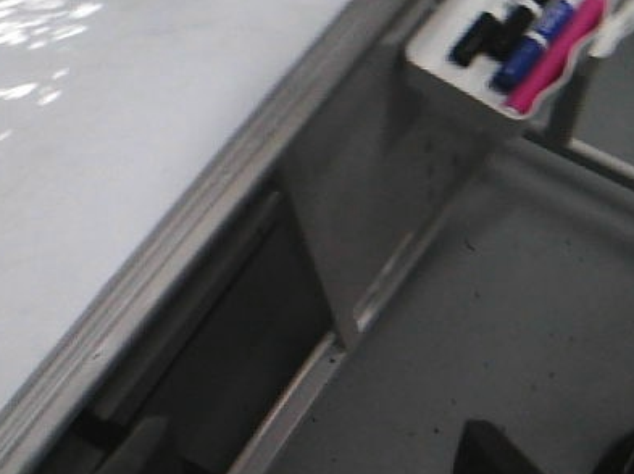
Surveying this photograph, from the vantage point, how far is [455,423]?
105.5cm

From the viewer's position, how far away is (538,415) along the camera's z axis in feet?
3.431

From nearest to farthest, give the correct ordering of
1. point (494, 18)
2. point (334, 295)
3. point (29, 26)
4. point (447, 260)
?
point (29, 26), point (494, 18), point (334, 295), point (447, 260)

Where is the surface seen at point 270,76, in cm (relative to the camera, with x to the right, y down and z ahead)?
(-1.7, -5.8, 28.8)

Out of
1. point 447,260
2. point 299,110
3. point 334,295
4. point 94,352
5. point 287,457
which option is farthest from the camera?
point 447,260

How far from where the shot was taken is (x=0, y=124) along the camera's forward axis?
240 mm

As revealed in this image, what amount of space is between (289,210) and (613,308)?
79.2cm

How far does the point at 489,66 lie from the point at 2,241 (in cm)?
31.9

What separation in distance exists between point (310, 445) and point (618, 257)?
504mm

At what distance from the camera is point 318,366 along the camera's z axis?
66.6 cm

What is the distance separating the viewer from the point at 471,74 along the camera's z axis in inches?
18.57

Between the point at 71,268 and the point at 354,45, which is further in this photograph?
the point at 354,45

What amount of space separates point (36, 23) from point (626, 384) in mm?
977

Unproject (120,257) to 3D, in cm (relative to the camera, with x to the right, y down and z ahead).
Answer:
(-6.6, 0.7, 26.5)

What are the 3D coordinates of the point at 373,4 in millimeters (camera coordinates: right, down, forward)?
(21, -89, 305)

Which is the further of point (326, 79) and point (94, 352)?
point (326, 79)

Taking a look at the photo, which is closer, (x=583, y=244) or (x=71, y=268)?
(x=71, y=268)

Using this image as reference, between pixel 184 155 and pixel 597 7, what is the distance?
0.308 meters

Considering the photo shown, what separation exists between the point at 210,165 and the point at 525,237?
935 millimetres

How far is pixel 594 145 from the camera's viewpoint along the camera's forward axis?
3.895 feet

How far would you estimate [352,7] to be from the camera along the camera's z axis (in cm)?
30.2

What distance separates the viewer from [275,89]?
0.289 meters

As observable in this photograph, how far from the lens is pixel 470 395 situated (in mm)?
1068
